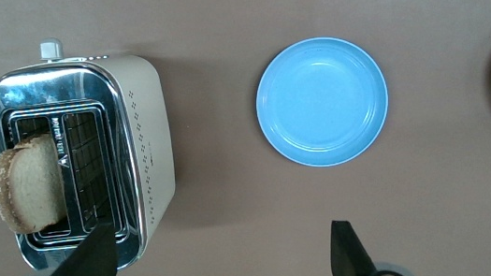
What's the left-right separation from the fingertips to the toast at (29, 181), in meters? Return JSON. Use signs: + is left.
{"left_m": 0.222}
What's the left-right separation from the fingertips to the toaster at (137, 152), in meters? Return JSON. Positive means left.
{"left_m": 0.117}
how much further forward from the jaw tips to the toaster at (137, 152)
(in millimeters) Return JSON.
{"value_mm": 247}
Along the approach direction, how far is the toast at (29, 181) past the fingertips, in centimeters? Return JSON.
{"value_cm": 21.2}
